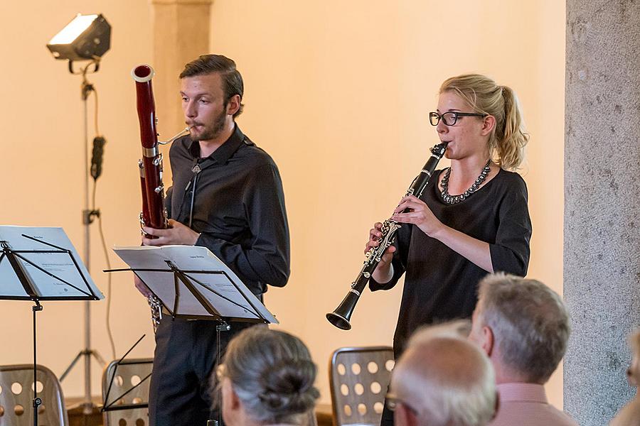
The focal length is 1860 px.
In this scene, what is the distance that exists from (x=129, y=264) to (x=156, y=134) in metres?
0.42

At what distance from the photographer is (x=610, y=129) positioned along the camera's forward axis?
5840 mm

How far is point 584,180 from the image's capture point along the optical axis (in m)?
5.96

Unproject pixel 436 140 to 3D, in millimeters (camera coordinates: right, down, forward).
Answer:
(621, -387, 9891)

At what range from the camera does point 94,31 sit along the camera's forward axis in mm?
10891

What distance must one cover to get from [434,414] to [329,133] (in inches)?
324

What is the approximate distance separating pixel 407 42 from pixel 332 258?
1500 mm

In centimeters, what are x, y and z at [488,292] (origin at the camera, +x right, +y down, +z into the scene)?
(37, 18, 415)

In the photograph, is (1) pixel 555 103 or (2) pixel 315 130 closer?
(1) pixel 555 103

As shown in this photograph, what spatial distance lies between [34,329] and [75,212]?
5274 mm

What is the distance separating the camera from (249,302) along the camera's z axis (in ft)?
18.1

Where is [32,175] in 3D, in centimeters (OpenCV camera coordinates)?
(-175, -23, 1135)

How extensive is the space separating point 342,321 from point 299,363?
225 centimetres

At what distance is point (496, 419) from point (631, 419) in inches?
11.0

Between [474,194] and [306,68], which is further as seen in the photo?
[306,68]

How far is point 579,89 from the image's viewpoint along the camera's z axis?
6.01 meters

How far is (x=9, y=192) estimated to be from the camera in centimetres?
1122

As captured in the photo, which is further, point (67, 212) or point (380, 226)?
point (67, 212)

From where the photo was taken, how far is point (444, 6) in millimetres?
9922

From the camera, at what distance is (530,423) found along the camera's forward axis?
389cm

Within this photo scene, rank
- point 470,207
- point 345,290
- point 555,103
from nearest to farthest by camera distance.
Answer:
point 470,207, point 555,103, point 345,290

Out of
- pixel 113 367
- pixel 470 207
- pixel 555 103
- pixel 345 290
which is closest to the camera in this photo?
pixel 470 207

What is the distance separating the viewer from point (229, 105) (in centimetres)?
659
